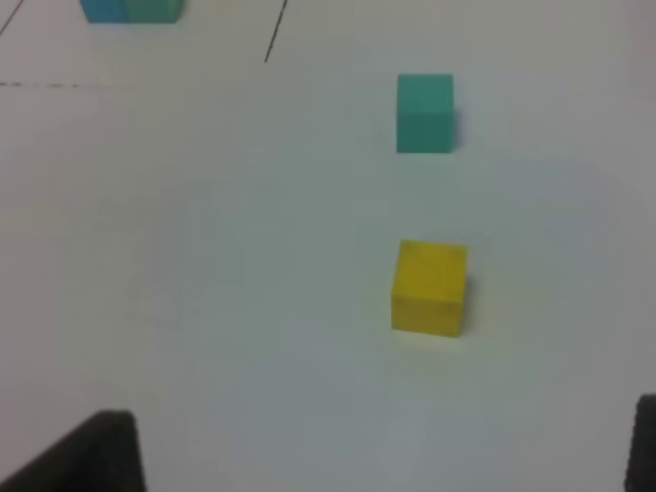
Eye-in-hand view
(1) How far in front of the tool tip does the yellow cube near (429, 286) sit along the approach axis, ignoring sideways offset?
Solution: 0.240 m.
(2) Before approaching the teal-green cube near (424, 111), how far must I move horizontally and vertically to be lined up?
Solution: Right by 0.046 m and up by 0.000 m.
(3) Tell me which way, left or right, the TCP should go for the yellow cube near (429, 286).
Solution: Right.
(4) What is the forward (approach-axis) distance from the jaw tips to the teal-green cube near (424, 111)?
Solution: 0.367 m.
